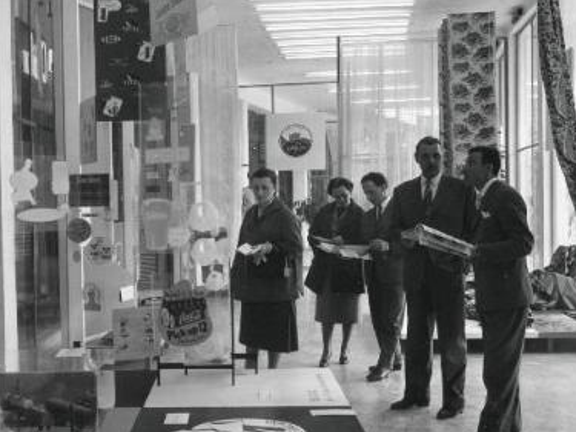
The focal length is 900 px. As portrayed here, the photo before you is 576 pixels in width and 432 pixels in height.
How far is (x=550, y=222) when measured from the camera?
12.4m

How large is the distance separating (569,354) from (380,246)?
8.04 feet

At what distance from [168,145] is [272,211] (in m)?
1.01

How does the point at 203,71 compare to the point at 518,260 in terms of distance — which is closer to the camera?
the point at 518,260

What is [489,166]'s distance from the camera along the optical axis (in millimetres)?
4566

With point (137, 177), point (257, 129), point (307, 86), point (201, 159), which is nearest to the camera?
point (137, 177)

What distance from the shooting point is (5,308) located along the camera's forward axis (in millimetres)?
5662

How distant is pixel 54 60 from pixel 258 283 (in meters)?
2.92

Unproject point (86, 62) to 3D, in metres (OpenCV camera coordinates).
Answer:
(-1.94, -1.48, 8.60)

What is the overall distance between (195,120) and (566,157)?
18.6 feet

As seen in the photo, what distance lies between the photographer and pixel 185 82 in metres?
6.77

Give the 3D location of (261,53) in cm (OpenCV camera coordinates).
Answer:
(-43, -266, 1453)

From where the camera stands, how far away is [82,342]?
6304 mm

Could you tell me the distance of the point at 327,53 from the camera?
47.2 feet

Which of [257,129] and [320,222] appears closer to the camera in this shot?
[320,222]

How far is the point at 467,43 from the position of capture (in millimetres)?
10547

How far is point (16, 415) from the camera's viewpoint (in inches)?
157

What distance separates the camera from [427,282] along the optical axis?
534 centimetres

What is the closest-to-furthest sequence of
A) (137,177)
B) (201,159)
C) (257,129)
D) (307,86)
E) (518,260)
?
(518,260) < (137,177) < (201,159) < (257,129) < (307,86)

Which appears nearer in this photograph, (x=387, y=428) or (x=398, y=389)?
(x=387, y=428)

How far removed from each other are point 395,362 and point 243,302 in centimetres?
161

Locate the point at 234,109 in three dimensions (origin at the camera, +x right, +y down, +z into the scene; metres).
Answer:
(-0.55, -1.08, 9.11)

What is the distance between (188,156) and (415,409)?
2.08 meters
